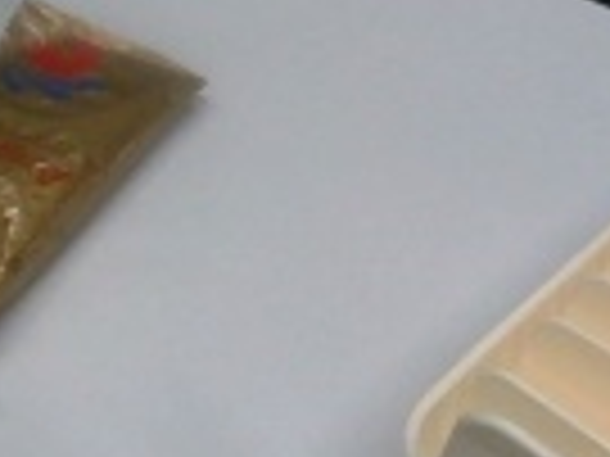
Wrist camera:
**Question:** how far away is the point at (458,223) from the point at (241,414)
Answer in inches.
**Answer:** 5.3 inches

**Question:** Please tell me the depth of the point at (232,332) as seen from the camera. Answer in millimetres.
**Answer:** 340 millimetres

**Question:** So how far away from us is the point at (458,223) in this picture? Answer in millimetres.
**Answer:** 404 millimetres

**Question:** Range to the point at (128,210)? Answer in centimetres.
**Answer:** 37.7 centimetres

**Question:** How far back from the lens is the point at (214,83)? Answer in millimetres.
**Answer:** 455 millimetres

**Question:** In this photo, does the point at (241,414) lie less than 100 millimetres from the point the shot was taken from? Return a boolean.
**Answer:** false

